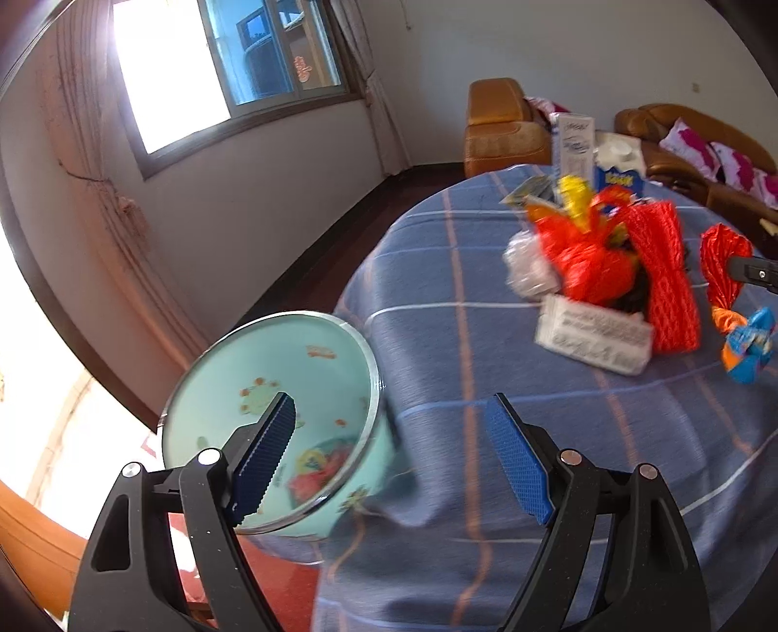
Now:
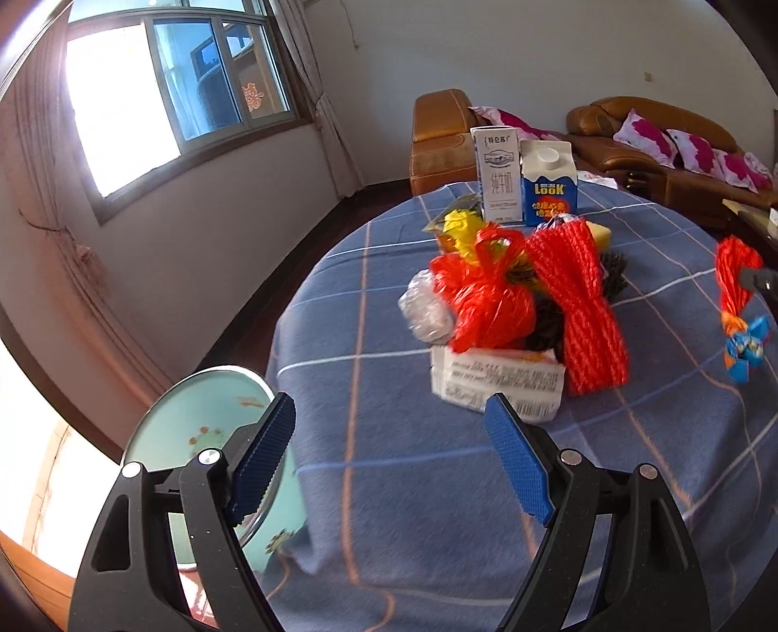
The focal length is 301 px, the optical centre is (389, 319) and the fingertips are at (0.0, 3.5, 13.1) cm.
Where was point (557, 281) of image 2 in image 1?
[649, 250]
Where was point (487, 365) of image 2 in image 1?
[594, 316]
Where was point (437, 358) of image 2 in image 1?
[549, 306]
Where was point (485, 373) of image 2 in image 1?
[593, 323]
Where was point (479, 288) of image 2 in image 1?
[587, 247]
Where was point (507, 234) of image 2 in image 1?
[618, 201]
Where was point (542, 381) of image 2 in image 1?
[636, 336]
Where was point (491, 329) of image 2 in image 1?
[598, 284]
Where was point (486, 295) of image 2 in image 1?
[596, 253]
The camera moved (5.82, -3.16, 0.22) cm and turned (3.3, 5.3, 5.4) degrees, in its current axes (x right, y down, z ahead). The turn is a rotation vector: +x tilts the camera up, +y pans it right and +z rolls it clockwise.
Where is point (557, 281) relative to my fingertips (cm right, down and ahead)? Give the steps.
In image 1: (649, 250)
Lens distortion: too large to triangulate
Estimated depth: about 16.1 cm
Right of the camera: about 10.2 cm
Down from the camera: about -2.3 cm
Offset = (right, down, depth) - fingertips = (10.2, -2.3, 16.1) - (0.0, 3.5, 13.1) = (10.2, -5.8, 3.0) cm
Is that point where the fingertips would close? no
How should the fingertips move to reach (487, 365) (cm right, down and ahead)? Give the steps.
In image 1: (594, 316)
Lens distortion: too large to triangulate
Estimated depth: about 16.7 cm
Right of the camera: about 5.7 cm
Down from the camera: about 2.7 cm
Offset = (right, down, depth) - fingertips = (5.7, 2.7, 16.7) - (0.0, 3.5, 13.1) = (5.7, -0.8, 3.6) cm
Is that point where the fingertips would close? no
